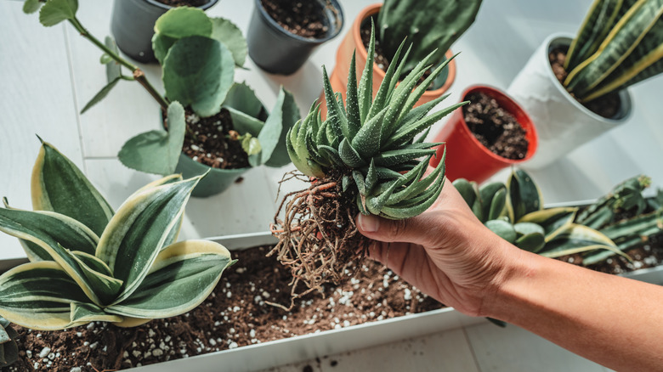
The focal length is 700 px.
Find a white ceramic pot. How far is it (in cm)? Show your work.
Location: (558, 107)
Edge pixels: (530, 58), (580, 144)
Size in pixels = sqrt((580 - 530)^2 + (144 - 58)^2) = 99 px
Real size ≈ 10.2 cm
Depth = focal length * real size / size in pixels = 700 * 10.2 / 99 = 72.1 cm
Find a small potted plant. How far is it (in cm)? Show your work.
Location: (358, 169)
Edge pixels: (294, 296), (427, 57)
Size in pixels = sqrt((427 - 294)^2 + (296 - 57)^2) = 274 px
Real size ≈ 17.1 cm
Depth = focal length * real size / size in pixels = 700 * 17.1 / 274 = 43.7 cm
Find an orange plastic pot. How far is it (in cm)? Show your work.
Location: (470, 146)
Edge pixels: (433, 166), (524, 110)
Size in pixels = sqrt((524 - 433)^2 + (166 - 110)^2) = 107 px
Real size ≈ 9.8 cm
Depth = focal length * real size / size in pixels = 700 * 9.8 / 107 = 64.1 cm
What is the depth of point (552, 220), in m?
0.63
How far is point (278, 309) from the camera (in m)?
0.56
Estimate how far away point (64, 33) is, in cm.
63.9
